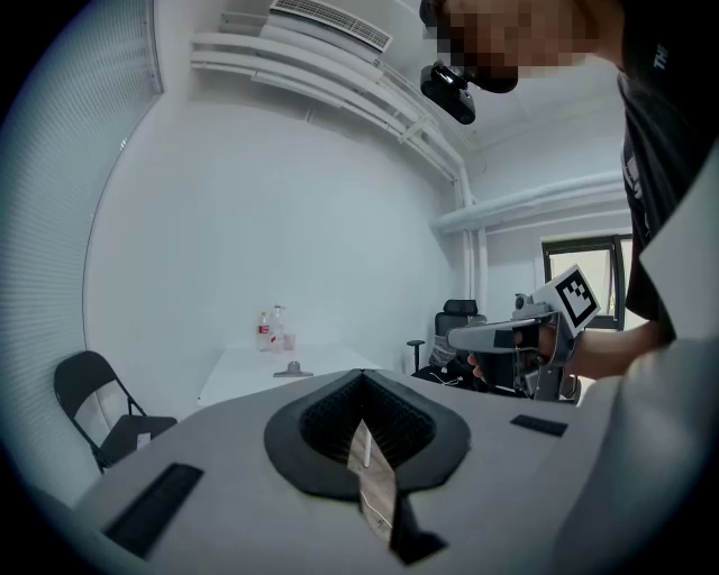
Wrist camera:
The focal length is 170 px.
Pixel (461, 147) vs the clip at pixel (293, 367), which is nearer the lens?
the clip at pixel (293, 367)
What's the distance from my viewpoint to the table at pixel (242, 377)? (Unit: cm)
60.9 centimeters
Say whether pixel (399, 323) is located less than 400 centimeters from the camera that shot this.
yes
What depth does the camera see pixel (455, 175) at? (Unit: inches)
72.9 inches
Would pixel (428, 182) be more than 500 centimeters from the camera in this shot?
no
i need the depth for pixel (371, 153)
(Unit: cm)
152.7 centimeters
